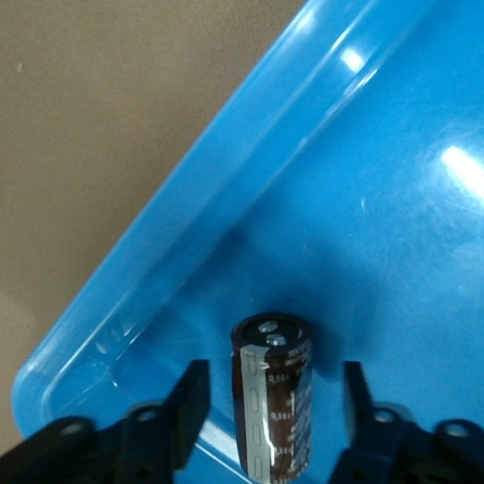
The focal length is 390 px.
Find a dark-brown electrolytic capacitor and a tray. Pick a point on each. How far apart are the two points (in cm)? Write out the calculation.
Dark-brown electrolytic capacitor: pixel (272, 403), depth ≈ 13.5 cm
Tray: pixel (458, 202), depth ≈ 13.7 cm
Gap across the image ≈ 9.5 cm
Depth gap = 13.7 - 13.5 = 0.2 cm
Total distance = sqrt(gap across the image^2 + depth gap^2) = sqrt(9.5^2 + 0.2^2) = 9.5 cm
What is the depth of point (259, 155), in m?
0.12
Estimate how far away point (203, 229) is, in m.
0.14
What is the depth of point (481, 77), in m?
0.12
